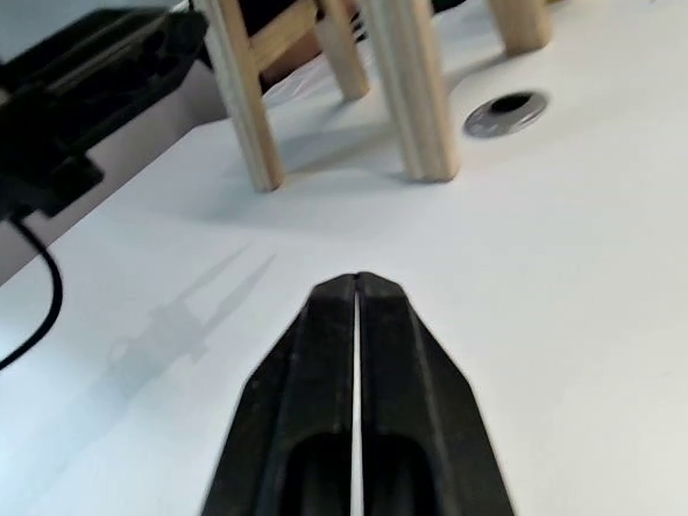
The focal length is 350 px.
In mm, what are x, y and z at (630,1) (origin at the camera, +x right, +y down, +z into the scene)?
(259, -231, 320)

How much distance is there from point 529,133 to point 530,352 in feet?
0.557

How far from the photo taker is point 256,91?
0.338m

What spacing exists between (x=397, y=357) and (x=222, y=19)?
0.337 meters

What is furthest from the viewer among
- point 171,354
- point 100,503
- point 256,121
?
point 256,121

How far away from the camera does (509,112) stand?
0.273 meters

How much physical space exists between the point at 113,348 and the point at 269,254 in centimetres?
15.1

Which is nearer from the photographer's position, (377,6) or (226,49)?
(377,6)

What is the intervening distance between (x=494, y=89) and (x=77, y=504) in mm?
421

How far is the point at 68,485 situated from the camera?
0.663ft

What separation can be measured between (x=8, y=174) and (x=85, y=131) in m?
0.030

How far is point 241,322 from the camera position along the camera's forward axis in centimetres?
24.3

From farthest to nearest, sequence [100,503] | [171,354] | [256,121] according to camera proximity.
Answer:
[256,121], [171,354], [100,503]

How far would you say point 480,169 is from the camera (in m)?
0.243

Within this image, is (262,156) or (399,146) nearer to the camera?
(399,146)

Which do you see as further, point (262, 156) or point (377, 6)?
point (262, 156)

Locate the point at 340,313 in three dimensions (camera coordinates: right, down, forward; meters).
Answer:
(-0.001, 0.012, 0.074)

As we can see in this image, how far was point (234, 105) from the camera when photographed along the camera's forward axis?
13.37 inches

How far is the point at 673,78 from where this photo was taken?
22.0cm

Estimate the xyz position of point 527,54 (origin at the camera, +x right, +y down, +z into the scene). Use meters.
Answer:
(0.172, -0.190, 0.338)

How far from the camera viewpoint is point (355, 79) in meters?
0.458

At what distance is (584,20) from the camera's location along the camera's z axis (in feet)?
1.096

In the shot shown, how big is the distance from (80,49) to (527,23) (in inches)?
13.90
